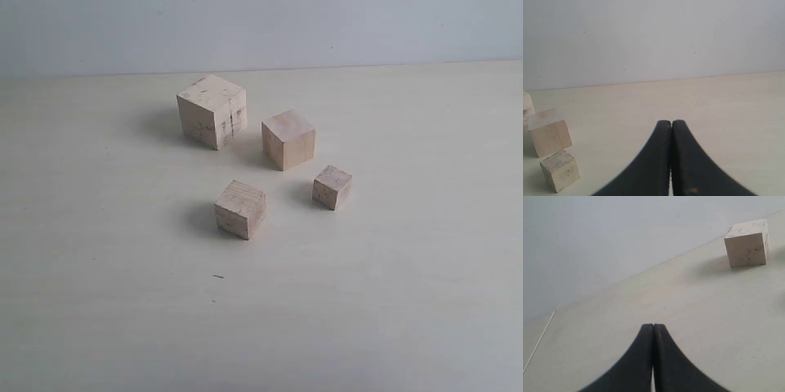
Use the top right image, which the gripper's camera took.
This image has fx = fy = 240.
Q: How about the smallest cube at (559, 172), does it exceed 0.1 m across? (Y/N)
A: N
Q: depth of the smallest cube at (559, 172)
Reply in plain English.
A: The smallest cube at (559, 172) sits 0.358 m from the camera.
